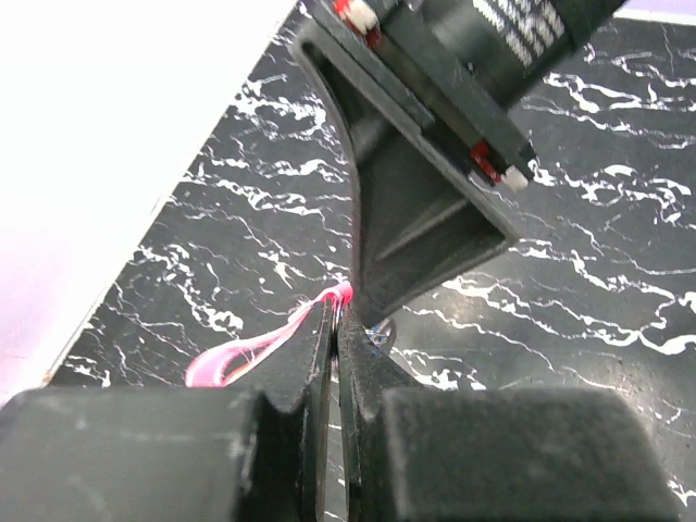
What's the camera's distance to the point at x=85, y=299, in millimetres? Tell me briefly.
Depth: 548 mm.
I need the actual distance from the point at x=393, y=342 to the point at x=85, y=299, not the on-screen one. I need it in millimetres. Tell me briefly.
402 mm or so.
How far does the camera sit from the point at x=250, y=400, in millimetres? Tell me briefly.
It's 36 mm away.
